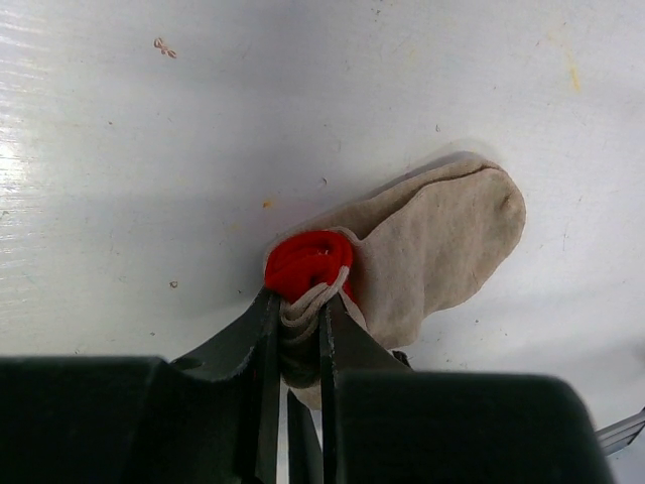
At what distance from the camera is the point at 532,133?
17.3 centimetres

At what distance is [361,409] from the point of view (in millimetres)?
31

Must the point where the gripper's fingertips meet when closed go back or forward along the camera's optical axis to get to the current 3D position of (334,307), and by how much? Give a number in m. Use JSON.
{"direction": "back", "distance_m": 0.035}

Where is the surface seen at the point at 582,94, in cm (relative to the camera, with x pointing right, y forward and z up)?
(11.6, 17.3, 6.7)

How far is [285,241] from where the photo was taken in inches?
5.56

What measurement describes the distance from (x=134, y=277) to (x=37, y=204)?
0.036 metres

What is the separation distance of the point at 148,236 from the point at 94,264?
0.74 inches

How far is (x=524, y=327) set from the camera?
0.870 ft

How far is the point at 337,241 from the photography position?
0.140 m

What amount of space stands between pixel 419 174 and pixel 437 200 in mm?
14

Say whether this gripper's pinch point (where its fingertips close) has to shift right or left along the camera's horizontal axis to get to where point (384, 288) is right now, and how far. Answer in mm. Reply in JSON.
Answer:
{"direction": "right", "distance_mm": 32}

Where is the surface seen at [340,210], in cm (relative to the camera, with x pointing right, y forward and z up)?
(0.7, 15.2, 1.3)

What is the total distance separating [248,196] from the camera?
134mm

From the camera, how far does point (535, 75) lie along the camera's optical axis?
15.7 cm

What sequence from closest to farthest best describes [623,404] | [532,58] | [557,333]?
[532,58] → [557,333] → [623,404]

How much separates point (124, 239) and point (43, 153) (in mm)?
32

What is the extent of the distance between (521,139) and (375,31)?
0.293ft

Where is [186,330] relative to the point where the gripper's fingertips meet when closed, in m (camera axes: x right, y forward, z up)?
(-0.046, 0.003, -0.015)

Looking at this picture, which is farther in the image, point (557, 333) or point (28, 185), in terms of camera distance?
point (557, 333)

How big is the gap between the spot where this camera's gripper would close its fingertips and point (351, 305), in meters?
0.020

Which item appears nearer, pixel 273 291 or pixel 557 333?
pixel 273 291

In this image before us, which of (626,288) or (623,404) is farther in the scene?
(623,404)

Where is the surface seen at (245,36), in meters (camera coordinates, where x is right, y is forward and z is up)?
(-0.021, 0.108, 0.057)

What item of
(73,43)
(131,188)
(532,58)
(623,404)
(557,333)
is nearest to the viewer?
(73,43)

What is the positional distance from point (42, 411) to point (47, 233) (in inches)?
4.04

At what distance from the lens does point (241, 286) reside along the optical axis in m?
0.152

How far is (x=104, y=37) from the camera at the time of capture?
96mm
